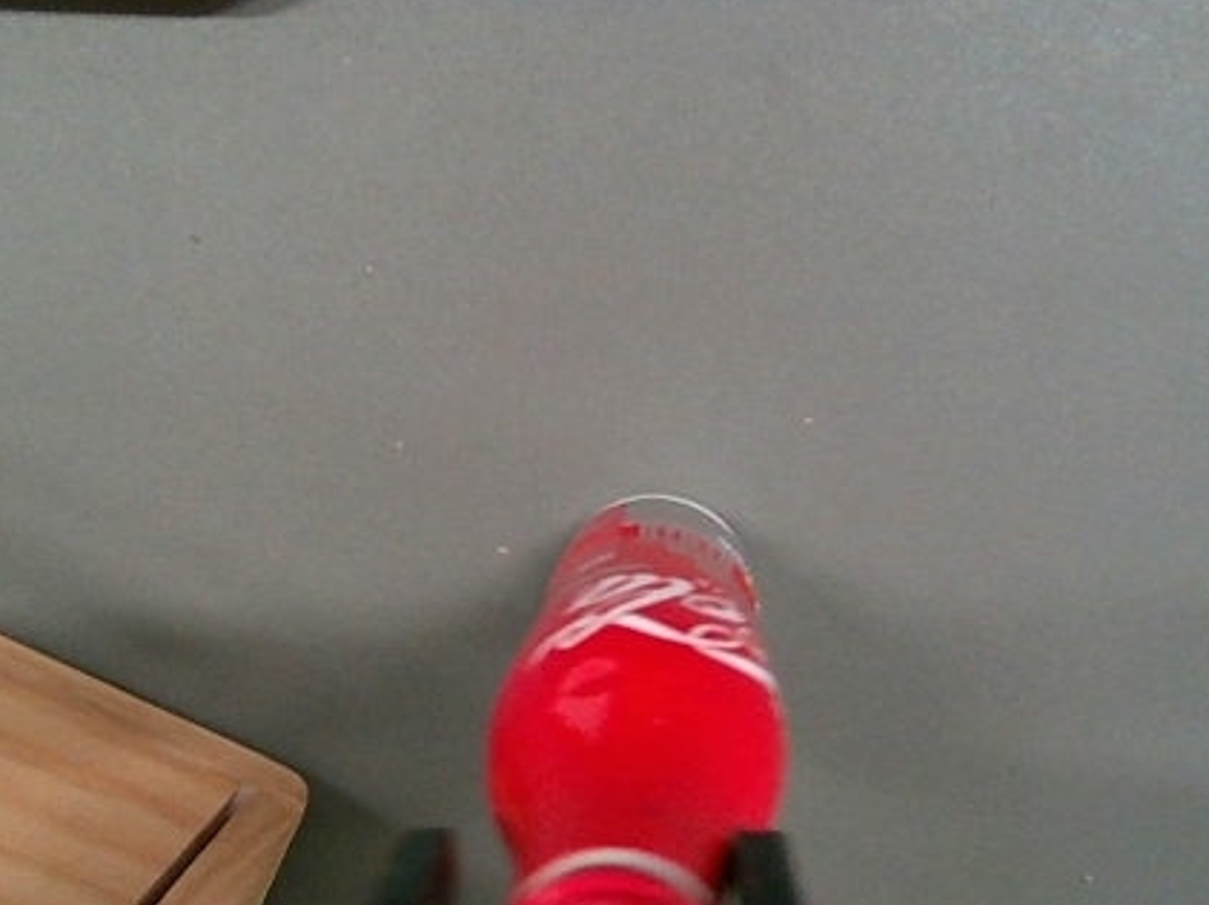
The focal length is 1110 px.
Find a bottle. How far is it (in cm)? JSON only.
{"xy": [640, 717], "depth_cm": 16.3}
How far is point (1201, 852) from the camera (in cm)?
31.8
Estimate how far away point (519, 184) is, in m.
0.279
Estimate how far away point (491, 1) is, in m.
0.270
